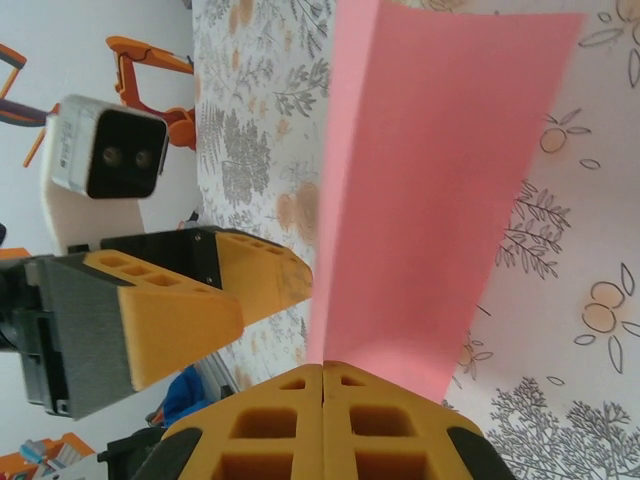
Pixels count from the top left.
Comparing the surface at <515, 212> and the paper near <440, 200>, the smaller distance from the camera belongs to the surface at <515, 212>.
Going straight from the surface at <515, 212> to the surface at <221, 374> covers 0.520 meters.
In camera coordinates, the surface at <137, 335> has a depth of 0.126 meters.
